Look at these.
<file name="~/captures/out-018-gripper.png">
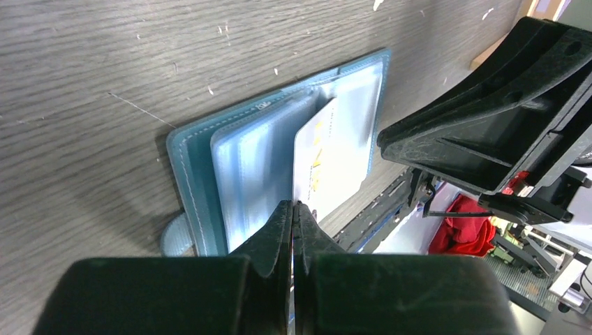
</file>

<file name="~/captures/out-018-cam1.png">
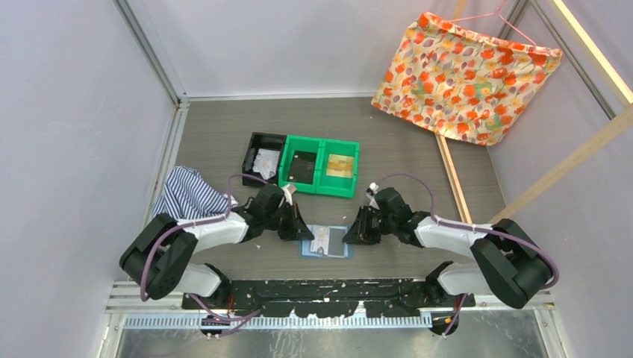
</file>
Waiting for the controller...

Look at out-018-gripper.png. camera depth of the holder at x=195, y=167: 123 millimeters
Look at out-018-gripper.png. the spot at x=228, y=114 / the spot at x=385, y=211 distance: 280 millimeters
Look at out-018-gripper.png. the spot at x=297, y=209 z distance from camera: 129 millimeters
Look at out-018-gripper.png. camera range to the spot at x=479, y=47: 354 millimeters
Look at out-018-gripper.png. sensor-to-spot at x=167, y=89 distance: 104 millimeters
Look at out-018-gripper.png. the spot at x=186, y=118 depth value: 114 millimeters
